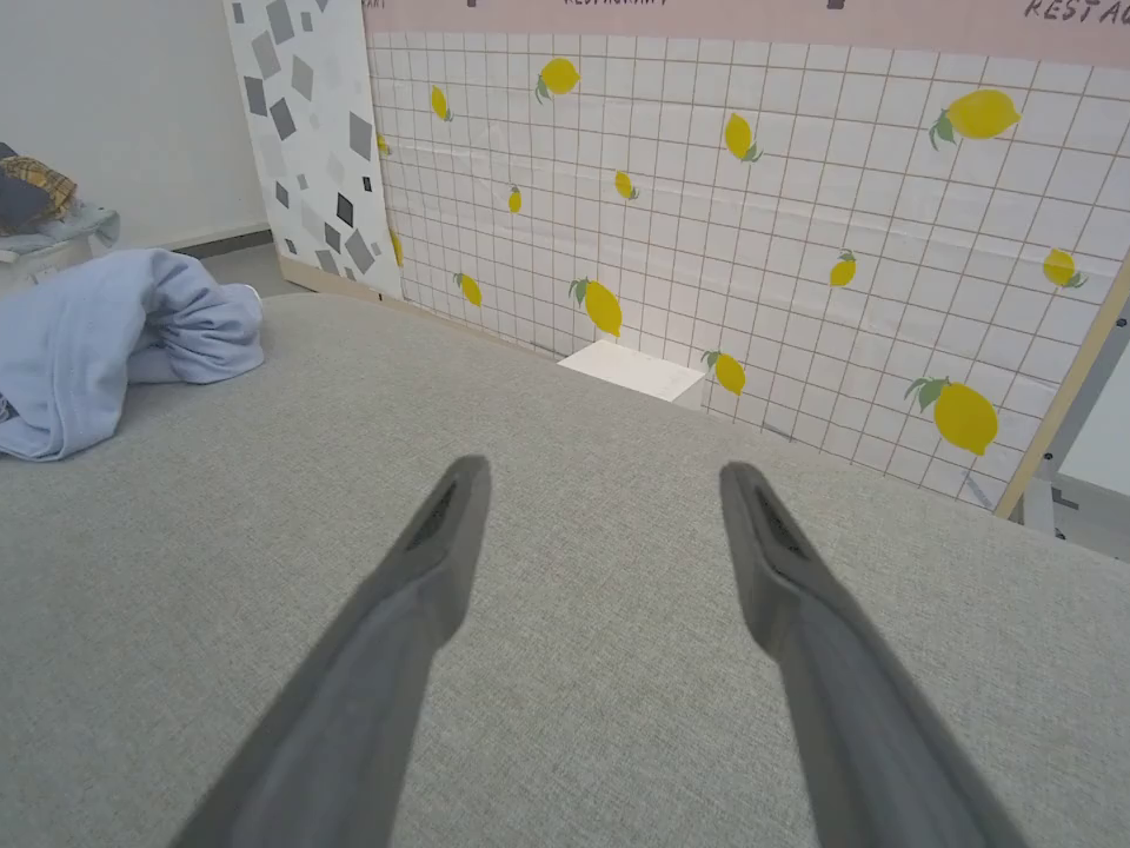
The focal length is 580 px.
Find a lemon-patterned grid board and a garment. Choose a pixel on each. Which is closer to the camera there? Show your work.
Lemon-patterned grid board: at (862, 269), depth ≈ 70.8 cm
Garment: at (130, 319), depth ≈ 36.2 cm
Compare the depths: 36.2 < 70.8
Answer: garment
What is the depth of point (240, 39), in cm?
123.3
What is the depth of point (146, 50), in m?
1.426
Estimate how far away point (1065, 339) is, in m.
0.612
